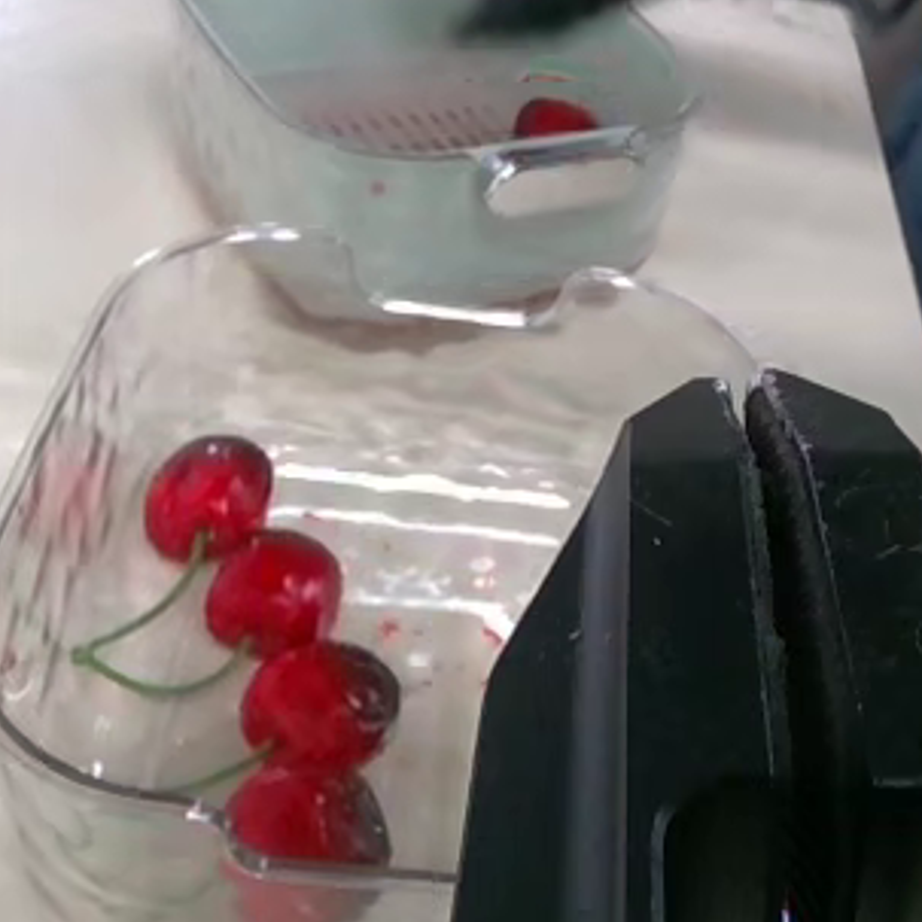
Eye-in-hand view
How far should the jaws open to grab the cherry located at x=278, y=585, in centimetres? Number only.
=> 2.8
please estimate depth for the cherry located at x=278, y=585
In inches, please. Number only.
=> 10.5
